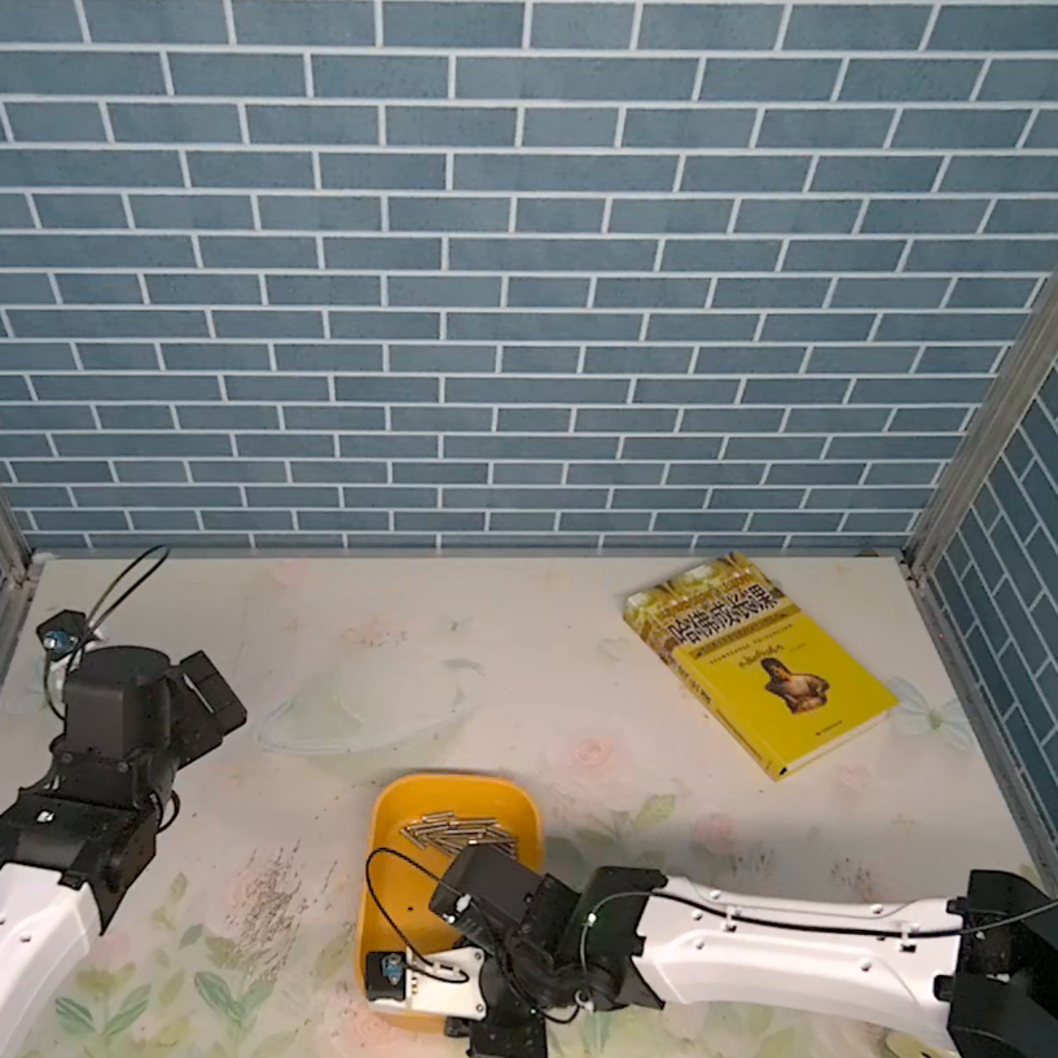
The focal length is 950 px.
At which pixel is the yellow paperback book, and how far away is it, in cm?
(794, 697), 105.4 cm
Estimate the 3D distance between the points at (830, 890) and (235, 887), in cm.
59.3
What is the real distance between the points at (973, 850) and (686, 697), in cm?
32.4
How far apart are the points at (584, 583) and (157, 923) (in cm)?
64.1
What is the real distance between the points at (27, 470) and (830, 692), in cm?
98.0
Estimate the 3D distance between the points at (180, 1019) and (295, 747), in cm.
30.6
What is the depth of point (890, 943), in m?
0.49
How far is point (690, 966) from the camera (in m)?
0.55
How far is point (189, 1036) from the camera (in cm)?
85.2
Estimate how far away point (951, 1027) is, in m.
0.44
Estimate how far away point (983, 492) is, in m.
1.16
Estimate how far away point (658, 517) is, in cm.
123.1
